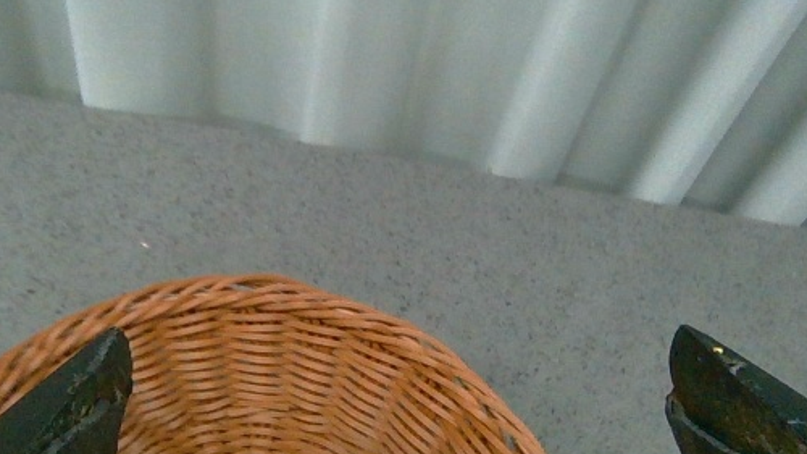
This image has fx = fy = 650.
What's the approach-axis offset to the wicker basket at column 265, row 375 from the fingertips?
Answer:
5.0 in
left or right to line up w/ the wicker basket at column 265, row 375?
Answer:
Left
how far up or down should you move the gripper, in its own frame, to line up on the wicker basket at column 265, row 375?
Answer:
5.4 in down
